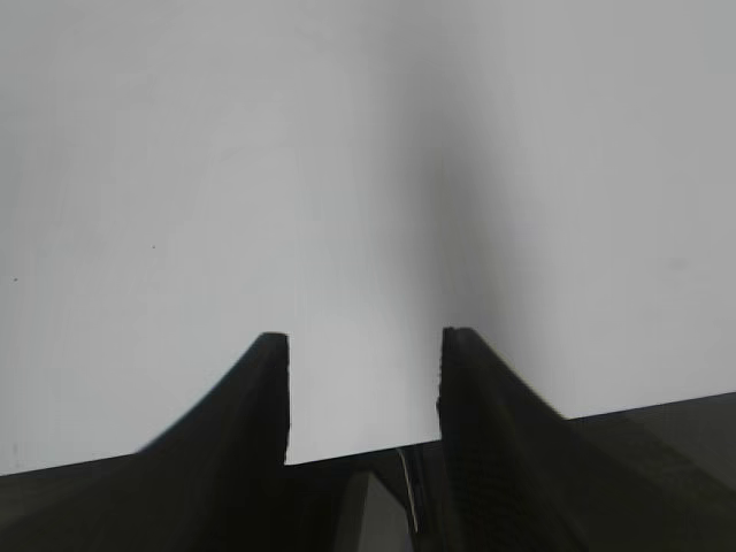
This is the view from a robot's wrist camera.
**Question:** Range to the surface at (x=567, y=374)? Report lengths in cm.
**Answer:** Approx. 36 cm

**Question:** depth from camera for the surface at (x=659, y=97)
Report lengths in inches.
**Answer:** Approx. 14 in

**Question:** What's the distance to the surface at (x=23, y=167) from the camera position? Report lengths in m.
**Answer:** Approx. 0.39 m

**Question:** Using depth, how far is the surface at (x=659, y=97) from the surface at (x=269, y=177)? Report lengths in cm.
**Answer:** Approx. 26 cm

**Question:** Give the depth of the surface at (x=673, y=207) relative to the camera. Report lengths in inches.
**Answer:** Approx. 14 in

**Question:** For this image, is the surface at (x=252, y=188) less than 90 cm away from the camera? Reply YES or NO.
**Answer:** YES

